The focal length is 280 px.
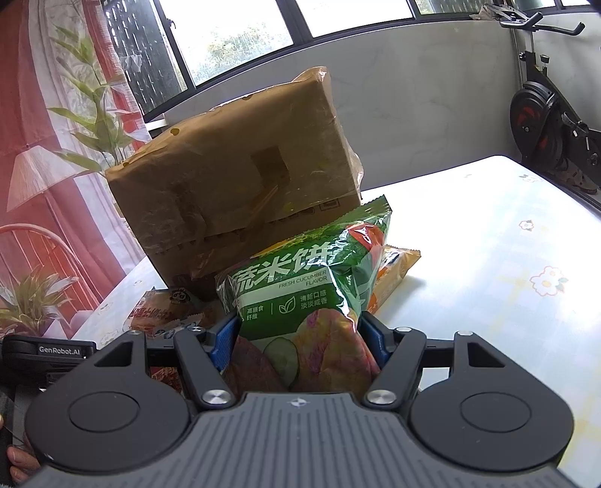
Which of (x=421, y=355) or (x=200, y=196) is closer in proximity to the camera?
(x=421, y=355)

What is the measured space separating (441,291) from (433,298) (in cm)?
1.2

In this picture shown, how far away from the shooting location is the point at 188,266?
0.351 meters

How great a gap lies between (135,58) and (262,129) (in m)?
1.812

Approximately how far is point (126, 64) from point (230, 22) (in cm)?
70.4

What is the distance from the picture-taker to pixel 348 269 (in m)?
0.114

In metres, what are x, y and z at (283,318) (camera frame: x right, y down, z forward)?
(-0.006, 0.028, 0.110)

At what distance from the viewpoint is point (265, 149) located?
255mm

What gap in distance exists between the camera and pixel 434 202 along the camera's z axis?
1.294ft

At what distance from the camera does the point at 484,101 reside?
126.8cm

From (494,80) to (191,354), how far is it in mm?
1982

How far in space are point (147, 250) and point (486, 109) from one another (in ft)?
6.166

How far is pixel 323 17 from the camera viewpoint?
4.060 feet

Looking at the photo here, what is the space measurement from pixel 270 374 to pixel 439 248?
0.867 ft

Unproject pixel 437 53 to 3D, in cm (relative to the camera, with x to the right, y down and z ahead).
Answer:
(79.6, -111.2, 117.0)

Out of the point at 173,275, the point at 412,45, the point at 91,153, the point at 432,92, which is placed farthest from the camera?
the point at 432,92

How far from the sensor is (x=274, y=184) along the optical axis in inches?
10.76

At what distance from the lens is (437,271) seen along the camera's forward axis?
0.267 meters

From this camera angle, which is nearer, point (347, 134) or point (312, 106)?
point (312, 106)

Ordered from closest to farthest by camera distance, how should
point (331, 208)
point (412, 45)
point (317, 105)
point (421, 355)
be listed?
point (421, 355) < point (317, 105) < point (331, 208) < point (412, 45)

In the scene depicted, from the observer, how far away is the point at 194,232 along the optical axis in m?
0.318

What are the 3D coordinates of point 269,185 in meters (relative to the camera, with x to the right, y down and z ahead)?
(-0.029, -0.063, 0.274)

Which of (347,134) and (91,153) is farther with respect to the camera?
(347,134)
